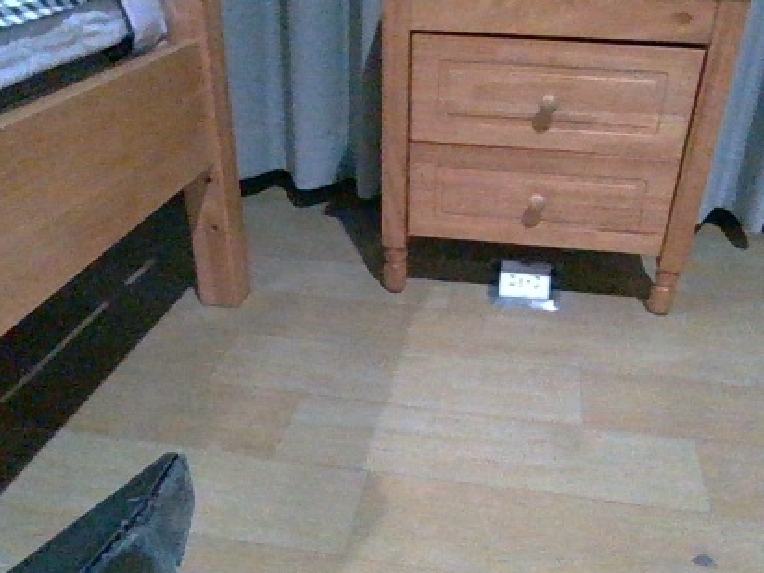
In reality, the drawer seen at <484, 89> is 13.8 cm wide.
